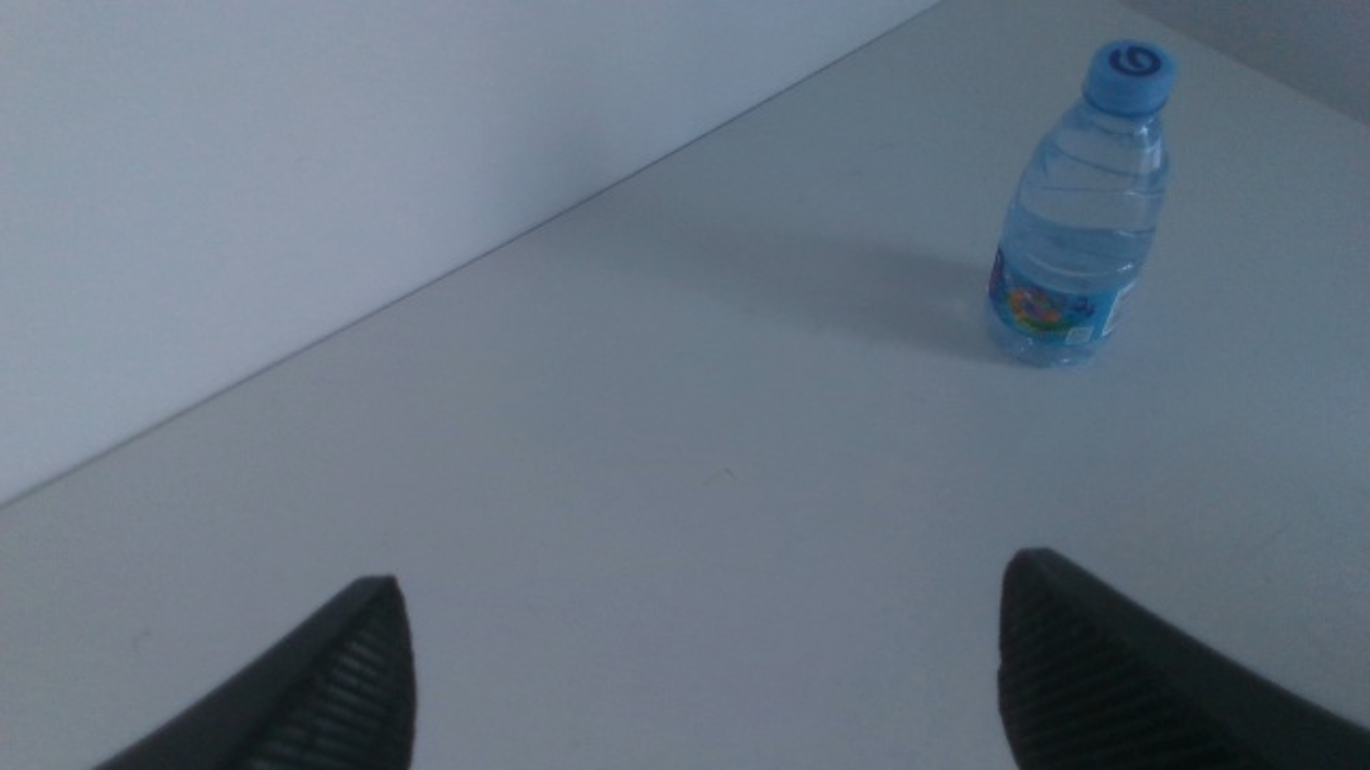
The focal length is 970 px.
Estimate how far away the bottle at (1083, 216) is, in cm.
45.5
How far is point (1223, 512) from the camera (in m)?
0.444
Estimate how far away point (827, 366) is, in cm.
51.4
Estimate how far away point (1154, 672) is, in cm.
8.6
